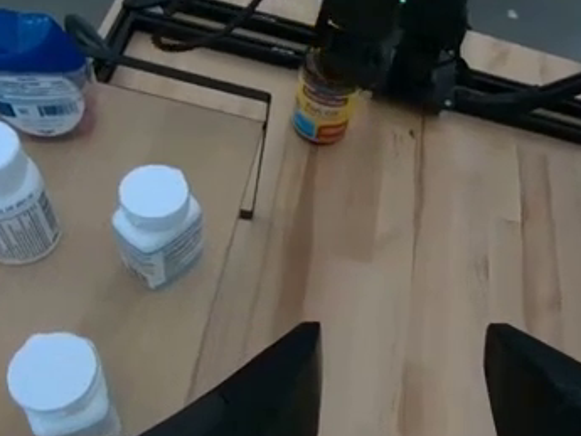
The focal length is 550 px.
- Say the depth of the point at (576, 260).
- Close to 25.1 in.
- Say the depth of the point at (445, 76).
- Close to 28.3 in.
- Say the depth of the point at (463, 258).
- Close to 24.3 in.
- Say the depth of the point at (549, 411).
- Close to 2.9 in.
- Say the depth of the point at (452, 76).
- Close to 28.6 in.
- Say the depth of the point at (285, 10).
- Close to 31.8 in.
